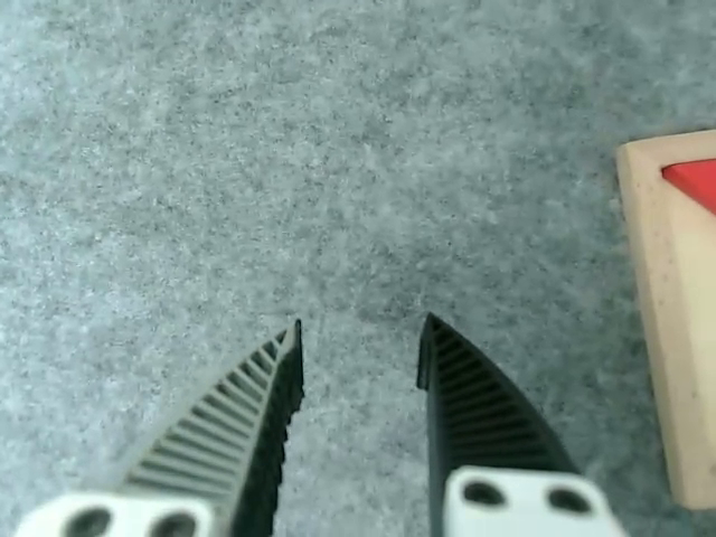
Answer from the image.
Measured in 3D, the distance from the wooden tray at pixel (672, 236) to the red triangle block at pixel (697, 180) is 20 millimeters.
